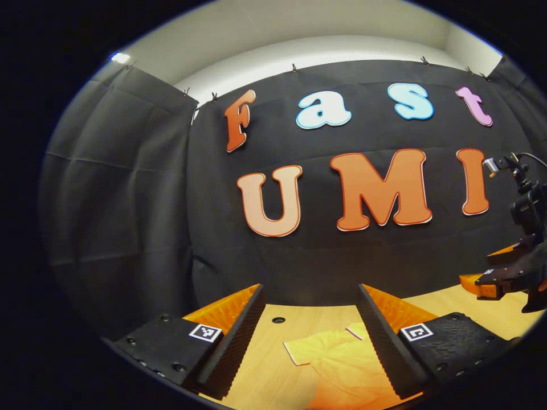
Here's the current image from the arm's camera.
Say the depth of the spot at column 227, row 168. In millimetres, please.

877

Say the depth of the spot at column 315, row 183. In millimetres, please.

704

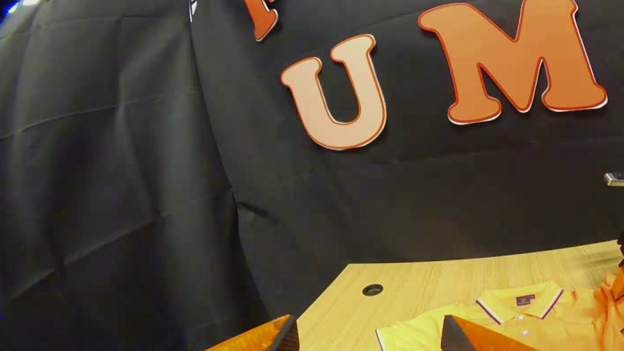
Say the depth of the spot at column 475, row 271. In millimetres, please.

580

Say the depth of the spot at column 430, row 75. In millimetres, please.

577

